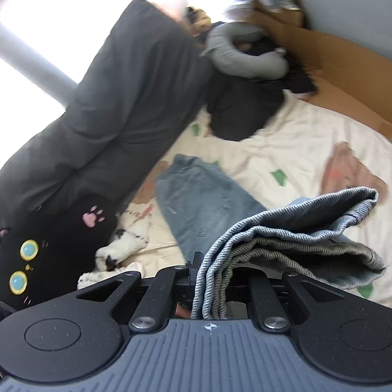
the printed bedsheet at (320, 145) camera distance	23.2 in
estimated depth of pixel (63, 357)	1.5 in
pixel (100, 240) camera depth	29.2 in
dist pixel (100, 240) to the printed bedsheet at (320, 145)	31.1 in
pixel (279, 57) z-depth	24.9 in
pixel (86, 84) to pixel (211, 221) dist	23.5 in
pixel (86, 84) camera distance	23.7 in
